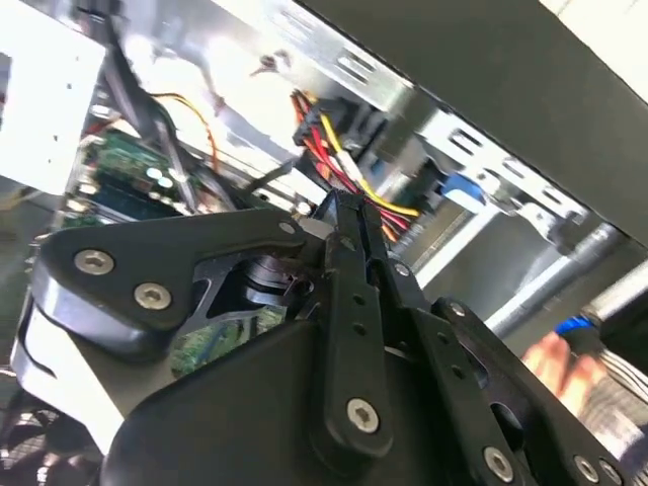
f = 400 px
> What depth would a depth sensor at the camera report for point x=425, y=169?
Roughly 17.1 centimeters.
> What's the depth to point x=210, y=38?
26.7 centimeters.
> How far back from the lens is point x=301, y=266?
Looks like 11.2 centimeters.
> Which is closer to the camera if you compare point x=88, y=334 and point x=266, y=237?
Point x=88, y=334 is closer to the camera.
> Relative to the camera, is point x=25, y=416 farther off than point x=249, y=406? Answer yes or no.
yes
